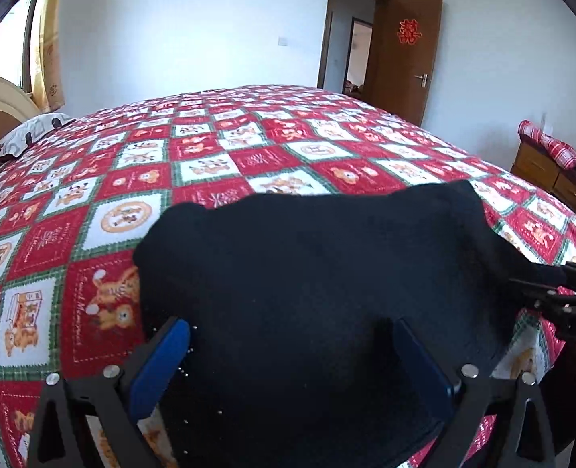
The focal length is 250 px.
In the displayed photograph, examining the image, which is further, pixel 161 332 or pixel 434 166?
pixel 434 166

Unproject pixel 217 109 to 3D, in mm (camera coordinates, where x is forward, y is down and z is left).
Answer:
(673, -391, 219)

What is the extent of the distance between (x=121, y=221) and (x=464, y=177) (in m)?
0.519

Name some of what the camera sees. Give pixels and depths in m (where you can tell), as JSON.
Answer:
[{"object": "brown door", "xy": [401, 55], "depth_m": 1.975}, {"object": "black pants", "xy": [317, 280], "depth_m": 0.126}, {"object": "pillow", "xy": [32, 131]}, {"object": "red patterned bedspread", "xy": [225, 163], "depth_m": 0.334}, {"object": "wooden dresser", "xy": [554, 175]}]

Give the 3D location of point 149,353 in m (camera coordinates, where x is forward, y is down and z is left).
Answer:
(0.071, 0.043, 0.051)

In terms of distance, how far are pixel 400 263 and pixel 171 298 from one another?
5.31 inches

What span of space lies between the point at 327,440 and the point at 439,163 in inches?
19.57

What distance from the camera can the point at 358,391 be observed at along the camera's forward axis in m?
0.093

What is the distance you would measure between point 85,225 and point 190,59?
2.237 m

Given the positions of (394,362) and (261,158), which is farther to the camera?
(261,158)

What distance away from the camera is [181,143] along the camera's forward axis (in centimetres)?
40.1

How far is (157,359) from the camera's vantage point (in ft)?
0.238

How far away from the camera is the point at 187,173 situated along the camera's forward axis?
0.295 m

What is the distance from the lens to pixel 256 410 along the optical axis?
0.285 feet

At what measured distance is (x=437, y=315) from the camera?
12.2cm

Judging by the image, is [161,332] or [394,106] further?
[394,106]

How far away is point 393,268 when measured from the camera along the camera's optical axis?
13.8 centimetres

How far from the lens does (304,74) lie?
7.151 feet
